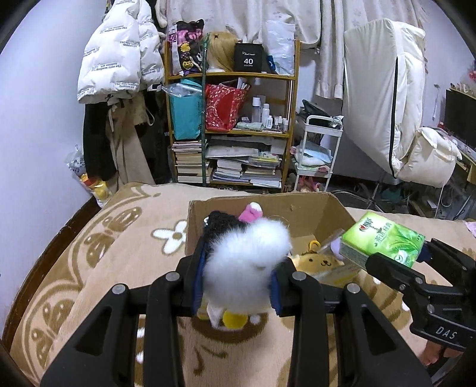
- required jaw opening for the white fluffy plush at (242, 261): 1.2 inches.
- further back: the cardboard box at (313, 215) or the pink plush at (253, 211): The cardboard box.
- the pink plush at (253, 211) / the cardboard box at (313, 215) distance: 5.2 inches.
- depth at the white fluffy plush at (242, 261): 3.2 inches.
